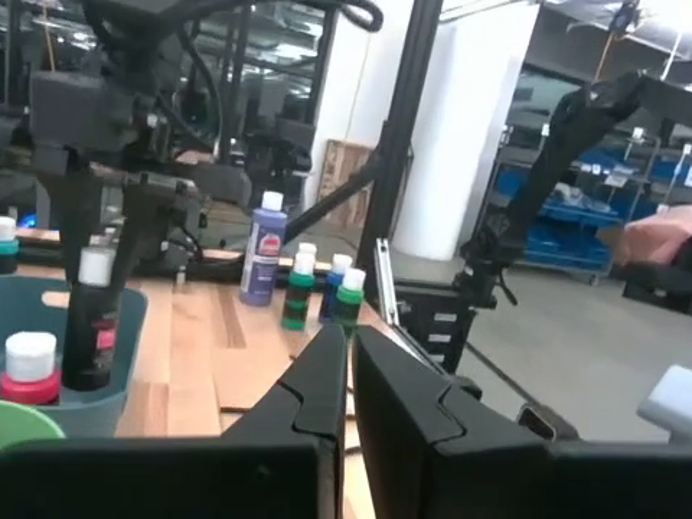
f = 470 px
Q1. What's the distance from my viewpoint to the dark paint bottle near (88, 343) (centimetres)?
A1. 33

Q2. Please estimate how far the bin near (10, 312) lies ahead of the gripper tips along its pointing axis. Measure in centimetres.
A2. 29

Q3. Could you work out how far sideways the hand must move to line up with the bin near (10, 312) (centimetres)?
A3. 29 left

Q4. how far is the dark paint bottle near (88, 343) off the gripper centerline, left or right (centimetres)?
A4. 17 left

